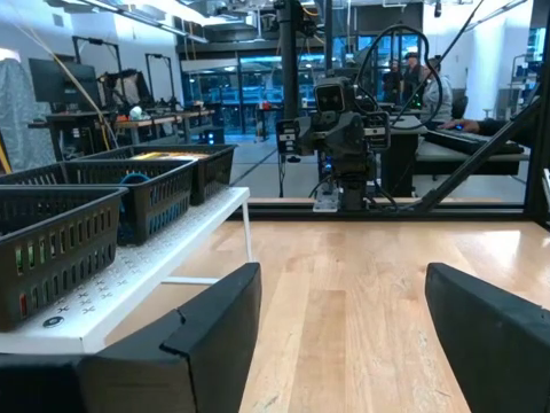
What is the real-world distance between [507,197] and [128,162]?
786 millimetres

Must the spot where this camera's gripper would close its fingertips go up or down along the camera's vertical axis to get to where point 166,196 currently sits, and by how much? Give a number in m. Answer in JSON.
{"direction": "up", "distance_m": 0.029}

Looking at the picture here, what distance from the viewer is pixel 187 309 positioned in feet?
0.251

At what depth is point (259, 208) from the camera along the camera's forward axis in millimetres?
829

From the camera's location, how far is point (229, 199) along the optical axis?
0.438 metres

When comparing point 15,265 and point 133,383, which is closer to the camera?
point 133,383

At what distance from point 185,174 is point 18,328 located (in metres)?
0.193

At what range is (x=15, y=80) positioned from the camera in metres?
4.249

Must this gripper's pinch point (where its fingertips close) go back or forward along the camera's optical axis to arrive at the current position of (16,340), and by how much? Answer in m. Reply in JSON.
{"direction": "forward", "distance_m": 0.091}

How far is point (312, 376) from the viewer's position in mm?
340

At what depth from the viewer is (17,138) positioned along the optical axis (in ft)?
14.476

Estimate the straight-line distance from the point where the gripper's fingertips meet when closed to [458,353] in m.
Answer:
0.036

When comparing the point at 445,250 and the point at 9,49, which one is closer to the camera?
the point at 445,250

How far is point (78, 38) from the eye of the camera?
463.5 cm

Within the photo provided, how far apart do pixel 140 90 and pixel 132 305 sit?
4996mm

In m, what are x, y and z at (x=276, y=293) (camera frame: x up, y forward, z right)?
(-0.114, 0.492, 0.004)

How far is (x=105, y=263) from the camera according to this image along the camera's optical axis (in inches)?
10.48

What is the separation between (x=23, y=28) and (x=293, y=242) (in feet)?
17.179

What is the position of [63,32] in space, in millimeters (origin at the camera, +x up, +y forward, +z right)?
(2098, 4732, -2534)

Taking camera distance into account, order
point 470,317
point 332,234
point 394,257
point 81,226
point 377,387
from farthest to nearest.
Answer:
point 332,234, point 394,257, point 377,387, point 81,226, point 470,317

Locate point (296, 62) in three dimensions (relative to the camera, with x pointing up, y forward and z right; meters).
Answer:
(0.458, 1.182, 0.070)

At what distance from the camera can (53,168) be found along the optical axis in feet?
1.300

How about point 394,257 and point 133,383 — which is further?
point 394,257

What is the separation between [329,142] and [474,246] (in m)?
0.300

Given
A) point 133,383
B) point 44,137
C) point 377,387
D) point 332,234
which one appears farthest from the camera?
point 44,137

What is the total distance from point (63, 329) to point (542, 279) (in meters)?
0.544

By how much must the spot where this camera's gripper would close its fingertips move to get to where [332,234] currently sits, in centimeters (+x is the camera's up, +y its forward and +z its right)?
(-3.1, 57.0, 8.7)
